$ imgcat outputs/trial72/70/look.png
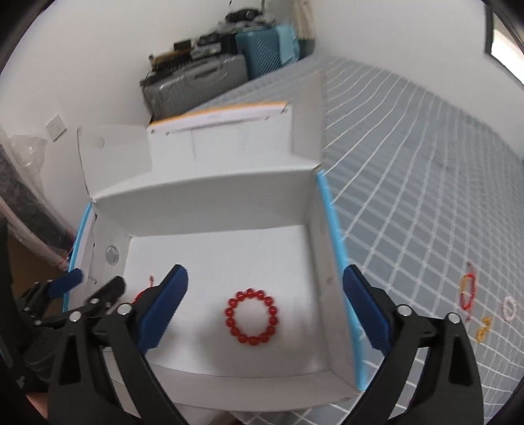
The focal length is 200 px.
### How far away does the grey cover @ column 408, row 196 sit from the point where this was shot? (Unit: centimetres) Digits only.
34.8

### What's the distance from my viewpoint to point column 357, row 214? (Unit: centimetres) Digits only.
32.5

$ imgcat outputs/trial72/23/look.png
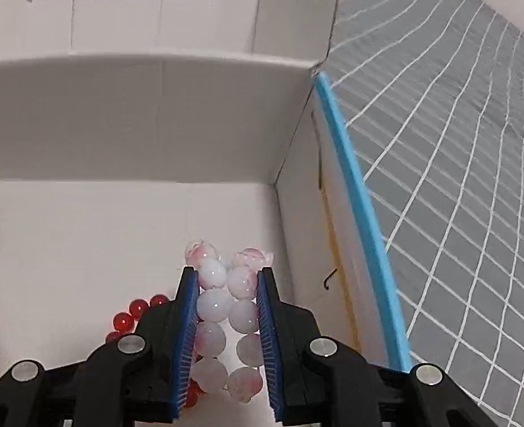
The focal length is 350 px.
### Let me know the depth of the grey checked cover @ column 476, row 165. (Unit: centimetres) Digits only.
40.0

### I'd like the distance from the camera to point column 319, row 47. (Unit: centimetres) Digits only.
20.1

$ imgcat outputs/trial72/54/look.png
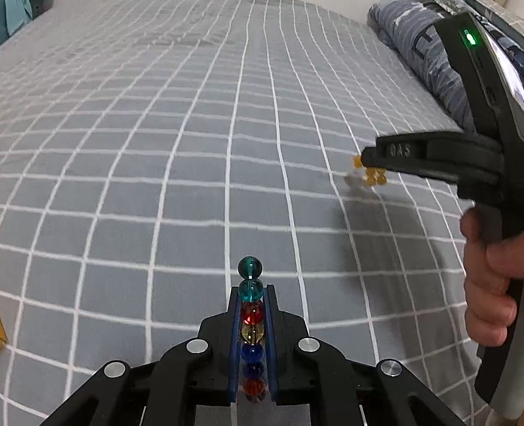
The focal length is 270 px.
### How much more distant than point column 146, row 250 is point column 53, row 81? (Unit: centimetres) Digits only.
13.8

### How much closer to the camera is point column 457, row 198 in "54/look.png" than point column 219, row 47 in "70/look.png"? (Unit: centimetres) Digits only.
35.5

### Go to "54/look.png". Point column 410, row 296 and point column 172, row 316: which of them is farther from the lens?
point column 410, row 296

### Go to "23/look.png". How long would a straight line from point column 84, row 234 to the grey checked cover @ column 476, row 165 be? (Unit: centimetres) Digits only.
45.7

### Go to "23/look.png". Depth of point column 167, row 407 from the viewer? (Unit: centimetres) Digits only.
6.2

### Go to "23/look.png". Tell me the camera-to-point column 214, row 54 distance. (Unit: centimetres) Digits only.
18.3

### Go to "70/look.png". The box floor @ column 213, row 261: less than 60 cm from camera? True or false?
True.

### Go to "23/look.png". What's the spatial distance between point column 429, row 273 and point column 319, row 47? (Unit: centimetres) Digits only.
21.0

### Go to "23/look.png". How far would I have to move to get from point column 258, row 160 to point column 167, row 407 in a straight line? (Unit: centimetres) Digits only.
22.0

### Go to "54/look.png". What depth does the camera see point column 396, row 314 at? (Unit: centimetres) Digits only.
17.4

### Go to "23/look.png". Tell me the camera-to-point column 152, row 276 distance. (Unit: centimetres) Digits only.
23.3

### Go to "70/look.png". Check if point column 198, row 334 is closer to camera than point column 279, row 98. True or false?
True.

